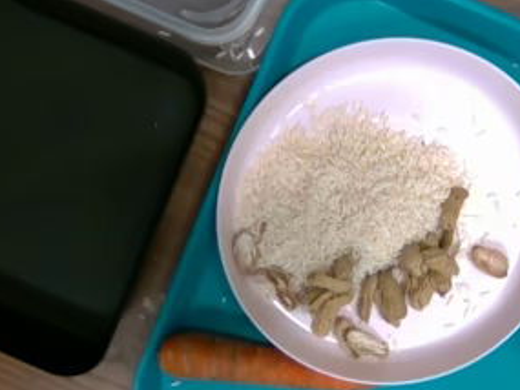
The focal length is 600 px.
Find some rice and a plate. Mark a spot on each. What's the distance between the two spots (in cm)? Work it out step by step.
Rice: pixel (347, 183), depth: about 32.6 cm
Plate: pixel (446, 95), depth: about 31.3 cm
Gap in the image plane: about 6.7 cm
Depth gap = 32.6 - 31.3 = 1.3 cm
Straight-line distance = sqrt(gap in the image plane^2 + depth gap^2) = sqrt(6.7^2 + 1.3^2) = 6.8 cm
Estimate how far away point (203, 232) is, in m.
0.337
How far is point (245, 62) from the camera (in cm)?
32.2
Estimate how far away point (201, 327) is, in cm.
35.5
